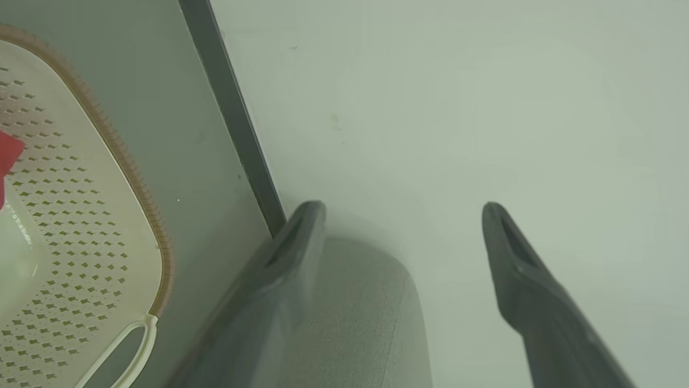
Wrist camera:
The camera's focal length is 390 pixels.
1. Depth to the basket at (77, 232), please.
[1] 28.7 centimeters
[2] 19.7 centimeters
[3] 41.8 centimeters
3
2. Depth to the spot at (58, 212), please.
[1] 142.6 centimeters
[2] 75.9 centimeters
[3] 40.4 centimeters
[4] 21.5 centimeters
3
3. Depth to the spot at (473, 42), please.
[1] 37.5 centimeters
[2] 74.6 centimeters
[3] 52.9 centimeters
3
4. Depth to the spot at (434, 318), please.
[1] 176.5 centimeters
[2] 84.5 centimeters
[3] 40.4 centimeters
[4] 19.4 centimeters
2
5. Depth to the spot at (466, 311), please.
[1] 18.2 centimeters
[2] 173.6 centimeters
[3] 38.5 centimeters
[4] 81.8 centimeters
4
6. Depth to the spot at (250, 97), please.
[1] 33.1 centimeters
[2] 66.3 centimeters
2
